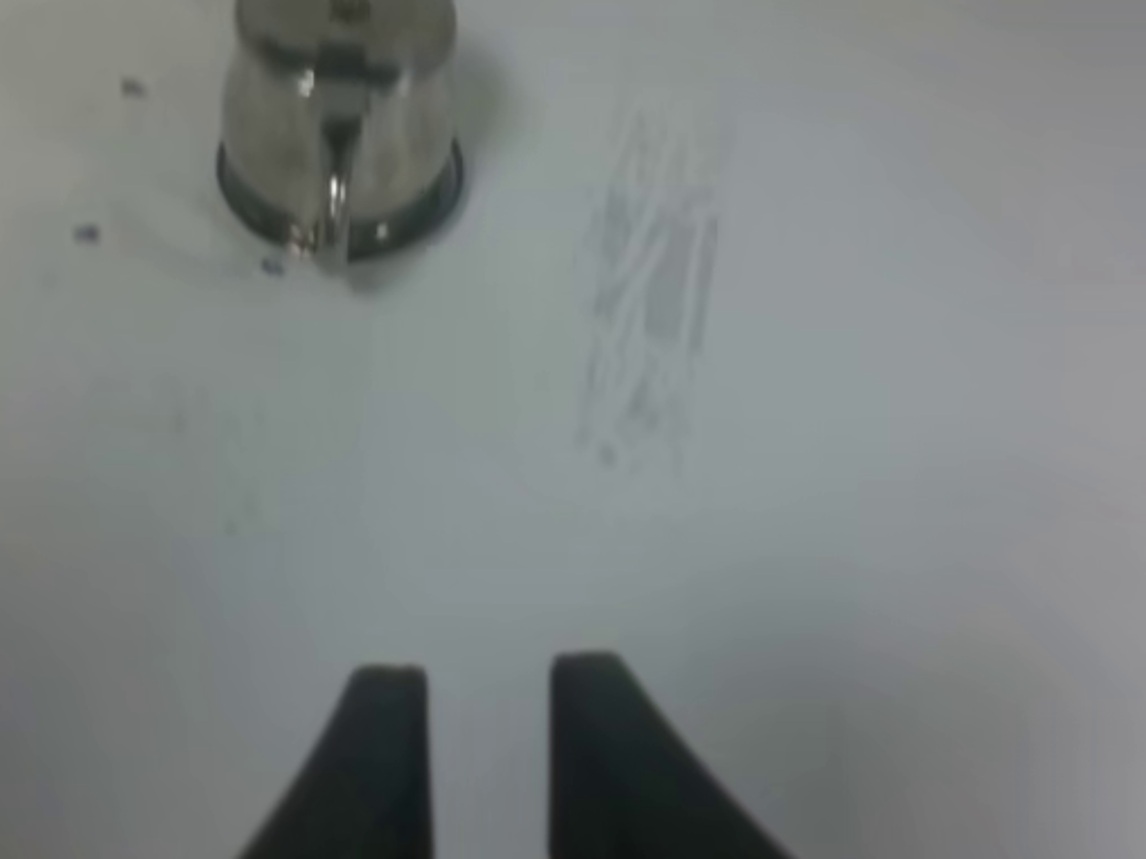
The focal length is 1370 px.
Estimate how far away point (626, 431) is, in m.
0.484
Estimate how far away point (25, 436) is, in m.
0.461
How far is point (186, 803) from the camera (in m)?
0.403
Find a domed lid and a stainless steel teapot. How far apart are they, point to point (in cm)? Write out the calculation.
Domed lid: at (346, 3), depth ≈ 44.9 cm
Stainless steel teapot: at (341, 165), depth ≈ 47.3 cm
Gap in the image plane ≈ 4.9 cm
Depth gap = 47.3 - 44.9 = 2.4 cm
Straight-line distance = sqrt(gap in the image plane^2 + depth gap^2) = sqrt(4.9^2 + 2.4^2) = 5.5 cm
